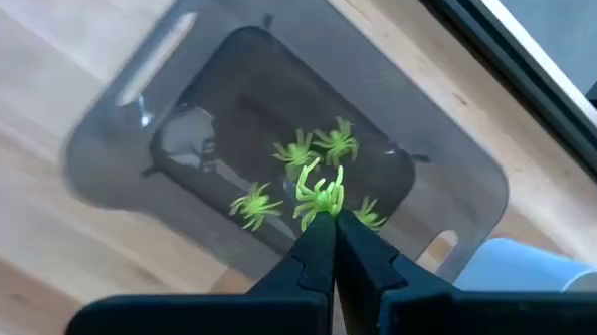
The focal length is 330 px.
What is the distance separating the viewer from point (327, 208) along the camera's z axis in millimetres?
103

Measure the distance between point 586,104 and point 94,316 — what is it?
0.353 m

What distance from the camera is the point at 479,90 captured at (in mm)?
252

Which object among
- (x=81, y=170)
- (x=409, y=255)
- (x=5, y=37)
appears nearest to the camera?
(x=81, y=170)

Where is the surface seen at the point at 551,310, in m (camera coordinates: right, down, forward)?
(0.027, 0.015, 0.034)

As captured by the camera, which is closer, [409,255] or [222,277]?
[222,277]

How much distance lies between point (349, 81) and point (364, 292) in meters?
0.189

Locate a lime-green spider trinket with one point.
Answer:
(320, 193)

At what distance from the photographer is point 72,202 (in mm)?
219

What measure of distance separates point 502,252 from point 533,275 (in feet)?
0.126

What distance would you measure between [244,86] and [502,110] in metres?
0.204

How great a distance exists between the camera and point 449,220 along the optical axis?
10.40 inches

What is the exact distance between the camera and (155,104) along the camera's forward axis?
0.217 meters

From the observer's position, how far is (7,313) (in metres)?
0.222

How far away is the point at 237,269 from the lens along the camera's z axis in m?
0.244

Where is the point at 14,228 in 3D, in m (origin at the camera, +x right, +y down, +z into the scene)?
(-0.187, 0.040, 0.215)

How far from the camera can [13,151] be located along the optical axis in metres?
0.209
